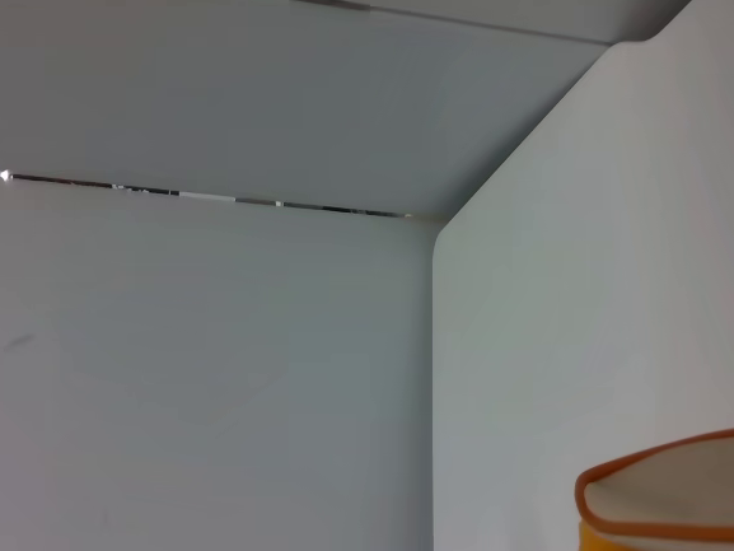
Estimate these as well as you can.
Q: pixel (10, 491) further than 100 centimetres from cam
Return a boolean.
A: False
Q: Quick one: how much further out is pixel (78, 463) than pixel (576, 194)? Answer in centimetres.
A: About 22.7 centimetres.
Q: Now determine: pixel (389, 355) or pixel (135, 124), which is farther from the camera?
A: Pixel (389, 355).
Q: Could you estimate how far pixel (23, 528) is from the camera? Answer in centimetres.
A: It's 73.5 centimetres away.
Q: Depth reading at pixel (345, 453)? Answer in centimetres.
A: The depth is 81.0 centimetres.
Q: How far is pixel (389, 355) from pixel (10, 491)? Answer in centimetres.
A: Estimated: 39.3 centimetres.
